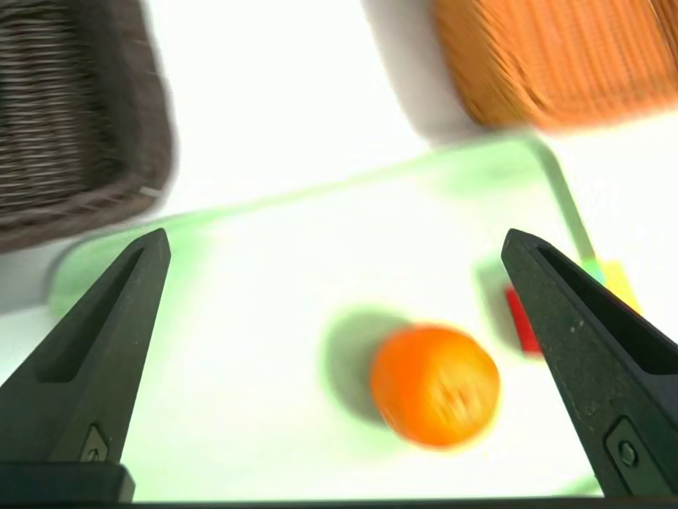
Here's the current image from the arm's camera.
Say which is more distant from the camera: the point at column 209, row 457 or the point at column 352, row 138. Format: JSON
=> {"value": "point at column 352, row 138"}
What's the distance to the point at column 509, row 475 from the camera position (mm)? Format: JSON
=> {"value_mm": 323}
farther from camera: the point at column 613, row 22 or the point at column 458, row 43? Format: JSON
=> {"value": "point at column 613, row 22"}
